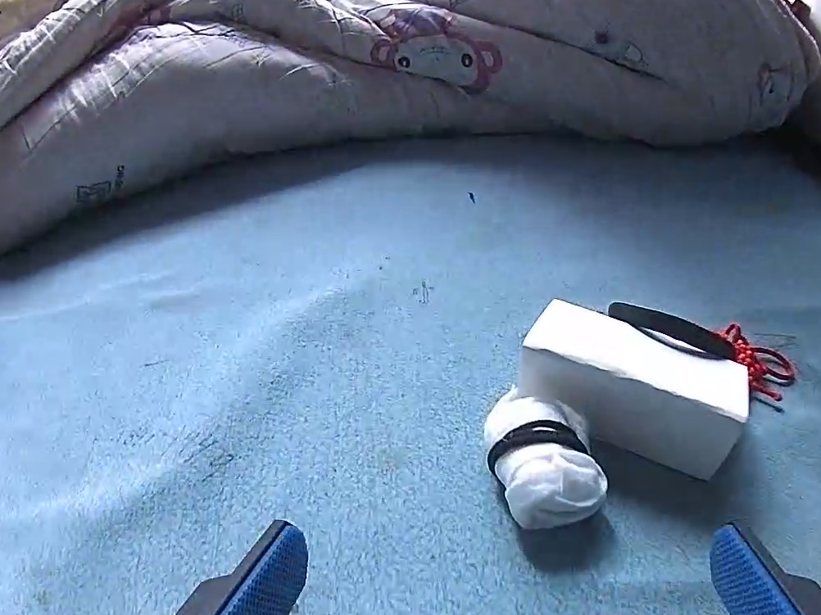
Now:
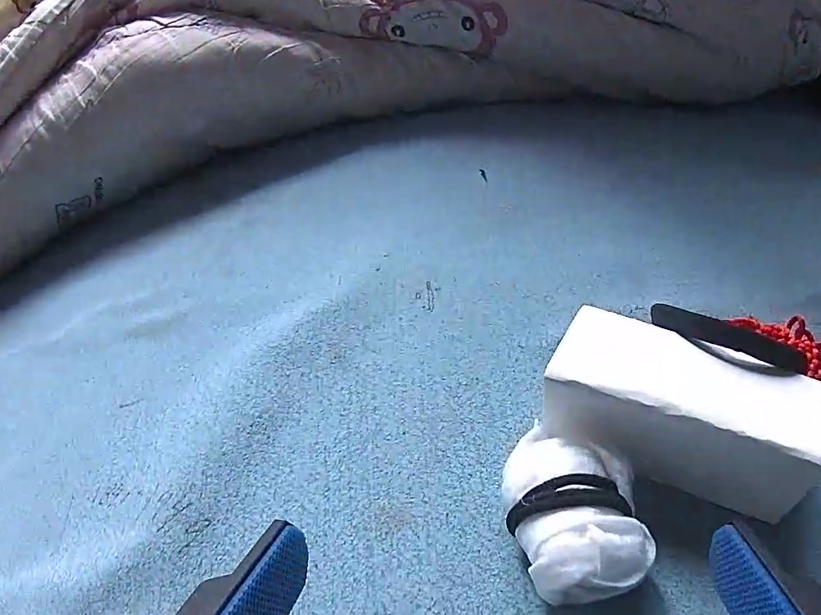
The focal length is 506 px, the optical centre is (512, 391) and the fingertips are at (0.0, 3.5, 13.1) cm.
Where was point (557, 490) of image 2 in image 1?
[529, 430]
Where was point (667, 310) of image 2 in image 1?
[622, 307]
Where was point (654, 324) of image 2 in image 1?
[611, 316]
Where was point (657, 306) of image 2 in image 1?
[615, 304]
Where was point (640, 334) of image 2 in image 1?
[599, 322]
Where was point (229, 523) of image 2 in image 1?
[249, 459]
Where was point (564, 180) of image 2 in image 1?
[544, 205]
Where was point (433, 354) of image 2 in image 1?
[427, 337]
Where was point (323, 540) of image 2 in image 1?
[332, 474]
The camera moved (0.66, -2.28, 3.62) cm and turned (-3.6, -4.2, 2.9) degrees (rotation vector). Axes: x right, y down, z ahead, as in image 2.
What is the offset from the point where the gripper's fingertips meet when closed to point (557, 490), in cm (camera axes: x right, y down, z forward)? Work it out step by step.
In image 1: (529, 430)
Lens distortion: small
Corrected for the turn = (529, 430) rotated by (3.6, 4.2, -2.9) degrees = (567, 396)
Parallax in y = 396 - 490 = -94 px
Pixels from centre = 396 - 391 = 5 px
Depth = (focal length · move down - pixels from centre · move ahead) / parallax = (506 · (-2.28) - 5 · 3.62) / (-94) = (-1153.68 - 18.1) / (-94) = -1171.78 / (-94) = 12.5 cm
Right of the camera = (x - centre x) · depth / focal length = (557 - 512) · 12.5 / 506 = 1.1 cm
Down from the camera = (y - centre y) · depth / focal length = (490 - 391) · 12.5 / 506 = 2.4 cm
From the fingertips = (right, down, depth) - fingertips = (1.1, 2.4, 12.5) - (0.0, 3.5, 13.1) = (1.1, -1.1, -0.6) cm
Would closing now pinch that exact spot? maybe
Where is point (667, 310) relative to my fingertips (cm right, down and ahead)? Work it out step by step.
In image 1: (622, 307)
Lens distortion: small
Corrected for the turn = (622, 307) rotated by (3.6, 4.2, -2.9) degrees = (658, 265)
Parallax in y = 265 - 310 = -45 px
Pixels from centre = 265 - 391 = -126 px
Depth = (focal length · move down - pixels from centre · move ahead) / parallax = (506 · (-2.28) - (-126) · 3.62) / (-45) = (-1153.68 - (-456.12)) / (-45) = -697.56 / (-45) = 15.5 cm
Right of the camera ≈ 4.9 cm
Down from the camera ≈ -2.6 cm
From the fingertips = (right, down, depth) - fingertips = (4.9, -2.6, 15.5) - (0.0, 3.5, 13.1) = (4.9, -6.1, 2.4) cm
Would closing now pinch that exact spot? no
